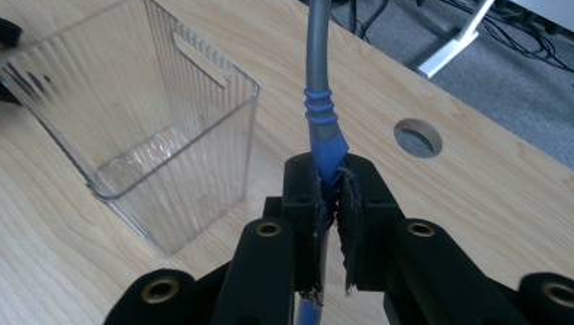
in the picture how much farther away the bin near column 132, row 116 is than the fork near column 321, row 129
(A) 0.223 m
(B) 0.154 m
B

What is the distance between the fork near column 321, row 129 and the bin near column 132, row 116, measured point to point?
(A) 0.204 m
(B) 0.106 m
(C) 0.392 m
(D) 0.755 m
A

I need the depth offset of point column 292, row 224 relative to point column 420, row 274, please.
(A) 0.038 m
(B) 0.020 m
B

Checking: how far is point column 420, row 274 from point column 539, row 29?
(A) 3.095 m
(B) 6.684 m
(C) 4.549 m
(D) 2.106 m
D

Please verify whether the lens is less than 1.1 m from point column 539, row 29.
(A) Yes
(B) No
B

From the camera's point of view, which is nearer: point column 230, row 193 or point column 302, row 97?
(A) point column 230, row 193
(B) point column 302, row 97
A

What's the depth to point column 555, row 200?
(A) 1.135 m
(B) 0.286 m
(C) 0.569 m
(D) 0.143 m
B

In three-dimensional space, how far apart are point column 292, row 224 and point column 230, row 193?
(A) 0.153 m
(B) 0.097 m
A

